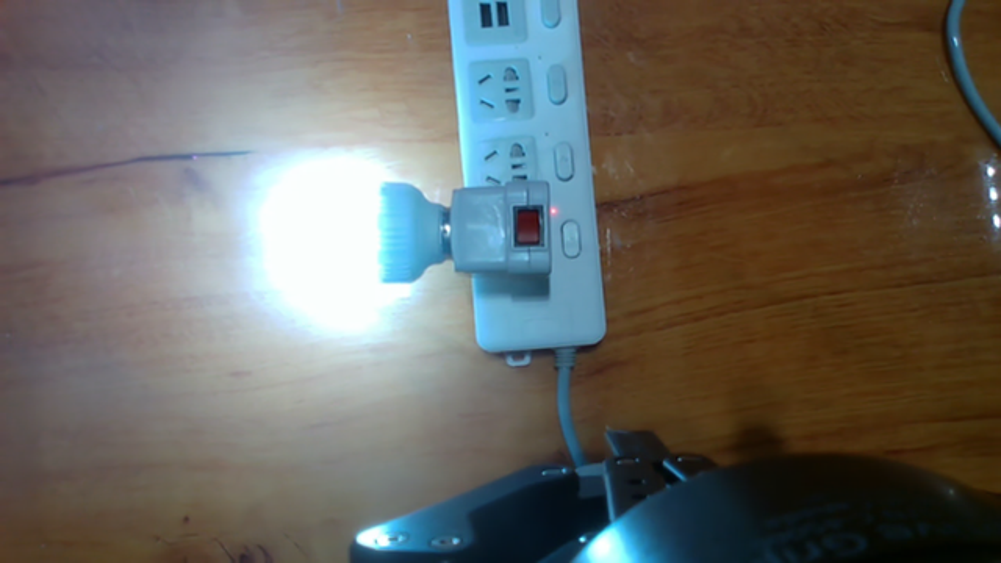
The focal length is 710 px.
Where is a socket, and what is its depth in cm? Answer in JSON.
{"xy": [498, 77], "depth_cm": 38.2}
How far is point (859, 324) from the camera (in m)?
0.41
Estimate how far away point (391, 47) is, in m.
0.42
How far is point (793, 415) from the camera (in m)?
0.40
